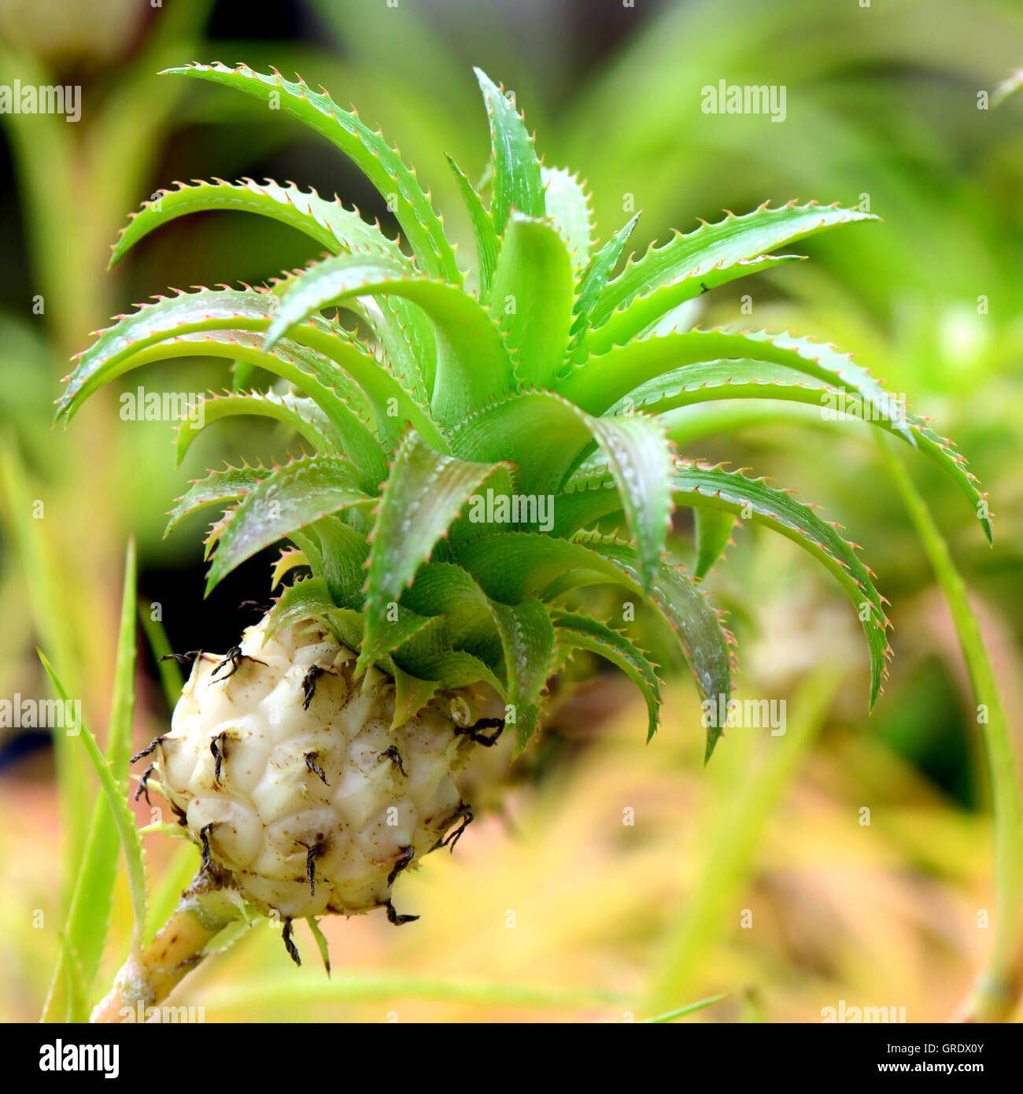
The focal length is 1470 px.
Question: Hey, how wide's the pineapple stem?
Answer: I'd estimate 7 millimeters.

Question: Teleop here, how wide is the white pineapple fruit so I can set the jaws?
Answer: roughly 37 millimeters

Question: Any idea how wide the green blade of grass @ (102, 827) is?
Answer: Best guess: 7 millimeters.

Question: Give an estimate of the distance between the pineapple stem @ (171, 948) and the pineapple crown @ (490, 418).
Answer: It's about 83 millimeters.

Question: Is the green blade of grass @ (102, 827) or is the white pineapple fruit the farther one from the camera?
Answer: It's the green blade of grass.

